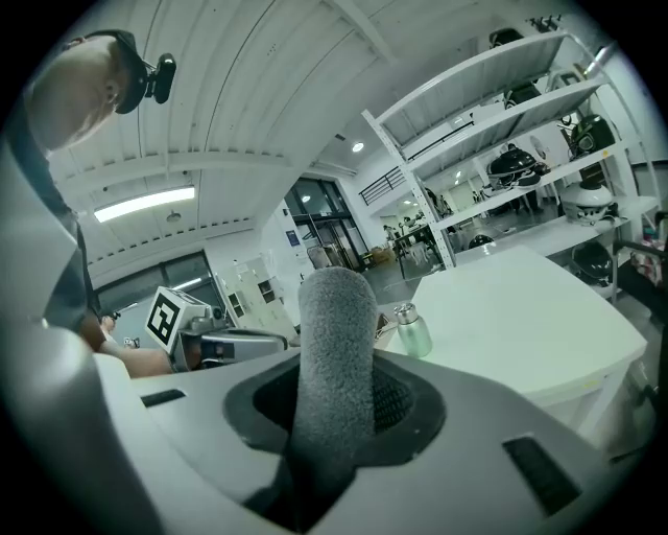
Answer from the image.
**How far away from the viewer does the point at (412, 316) sit (feet)? No need to be exact.**
about 1 foot

**Guess how far the point at (237, 231) is from the lens. In feet, please. No need to be exact.**
about 10 feet

**Which object has the greater depth, the grey cloth at (336, 346) or the point at (214, 296)?**
the point at (214, 296)

**Compared with the point at (432, 167), is the point at (235, 280) closer to the camera?**
nope

**What is the true 3D distance from the point at (237, 231) to the grey cloth at (336, 346) (feet)? No need to be exact.**
about 13 feet

**Which is nearer in depth, the point at (215, 312) or the point at (231, 274)?**
the point at (215, 312)

**I need the actual distance from the point at (215, 312) to the point at (235, 280), not the on-screen one. In feet, please. No need to be exact.**
about 9 feet

